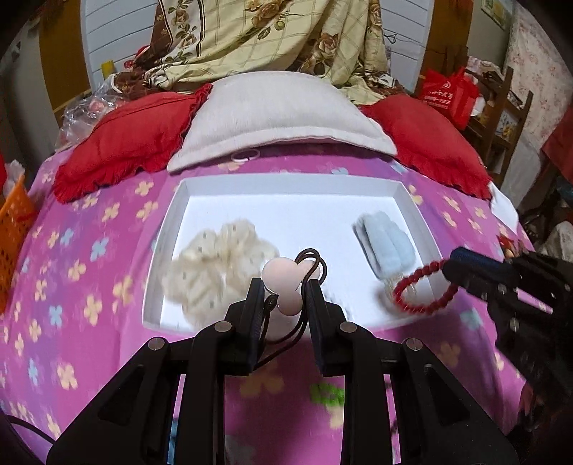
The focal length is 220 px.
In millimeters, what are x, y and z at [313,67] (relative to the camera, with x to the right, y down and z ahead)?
(122, -674, 699)

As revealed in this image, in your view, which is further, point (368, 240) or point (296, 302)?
point (368, 240)

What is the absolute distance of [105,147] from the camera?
1.011ft

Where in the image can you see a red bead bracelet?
[424,288]

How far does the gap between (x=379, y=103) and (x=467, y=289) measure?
585 millimetres

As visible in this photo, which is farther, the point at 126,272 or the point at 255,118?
the point at 255,118

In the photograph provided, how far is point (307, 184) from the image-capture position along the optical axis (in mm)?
310

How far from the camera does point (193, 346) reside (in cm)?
6.5

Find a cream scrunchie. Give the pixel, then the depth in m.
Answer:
(214, 264), 0.208 m

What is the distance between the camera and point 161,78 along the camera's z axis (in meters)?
0.536

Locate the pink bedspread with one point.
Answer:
(89, 271)

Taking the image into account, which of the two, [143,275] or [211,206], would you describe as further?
[211,206]

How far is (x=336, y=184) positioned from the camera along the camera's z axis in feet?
1.022

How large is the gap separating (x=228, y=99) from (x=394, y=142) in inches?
14.09

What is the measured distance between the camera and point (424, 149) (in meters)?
0.387

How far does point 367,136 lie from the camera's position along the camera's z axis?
0.364 meters

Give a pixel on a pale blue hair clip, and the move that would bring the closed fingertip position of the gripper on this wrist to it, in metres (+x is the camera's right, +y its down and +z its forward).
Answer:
(387, 245), offset (0.118, -0.022, 0.101)

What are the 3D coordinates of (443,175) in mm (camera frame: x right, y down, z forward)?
(349, -127, 375)

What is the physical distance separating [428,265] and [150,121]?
48.2 centimetres

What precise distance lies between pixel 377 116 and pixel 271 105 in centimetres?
30.8

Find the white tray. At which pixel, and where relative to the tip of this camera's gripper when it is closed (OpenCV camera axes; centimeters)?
(163, 229), offset (-14.1, -4.1, 10.3)

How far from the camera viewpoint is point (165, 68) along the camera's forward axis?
524 mm
